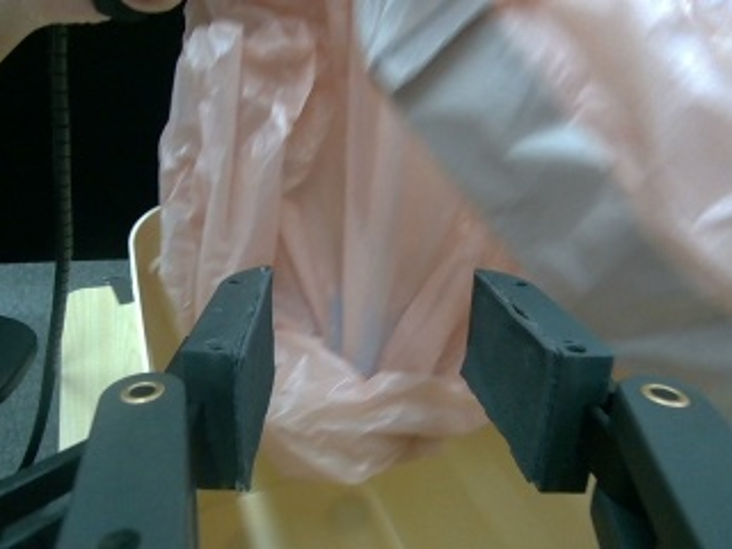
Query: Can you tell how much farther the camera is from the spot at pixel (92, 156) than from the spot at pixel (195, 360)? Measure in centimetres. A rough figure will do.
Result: ~99 cm.
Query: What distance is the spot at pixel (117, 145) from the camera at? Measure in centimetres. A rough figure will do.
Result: ~106 cm.
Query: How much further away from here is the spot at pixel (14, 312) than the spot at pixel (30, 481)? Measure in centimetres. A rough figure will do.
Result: ~123 cm.
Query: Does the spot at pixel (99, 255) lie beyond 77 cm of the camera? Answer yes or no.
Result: Yes.
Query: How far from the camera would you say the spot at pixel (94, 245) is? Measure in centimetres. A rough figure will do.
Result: ~122 cm.
